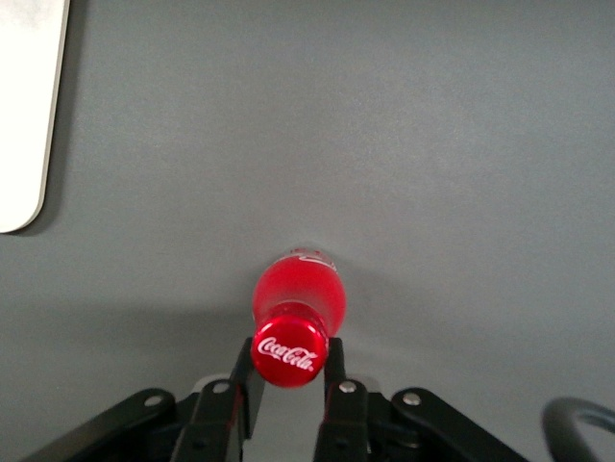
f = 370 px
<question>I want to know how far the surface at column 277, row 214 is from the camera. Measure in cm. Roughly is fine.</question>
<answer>30 centimetres.</answer>
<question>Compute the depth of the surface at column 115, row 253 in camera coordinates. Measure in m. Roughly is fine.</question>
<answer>Close to 0.31 metres.</answer>
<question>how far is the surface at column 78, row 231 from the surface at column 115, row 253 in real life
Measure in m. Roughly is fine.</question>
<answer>Looks like 0.04 metres.</answer>
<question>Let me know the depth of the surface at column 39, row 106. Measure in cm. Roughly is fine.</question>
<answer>About 30 centimetres.</answer>
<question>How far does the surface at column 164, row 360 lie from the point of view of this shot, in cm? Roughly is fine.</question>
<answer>About 31 centimetres.</answer>
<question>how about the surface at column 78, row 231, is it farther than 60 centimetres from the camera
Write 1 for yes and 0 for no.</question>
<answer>0</answer>
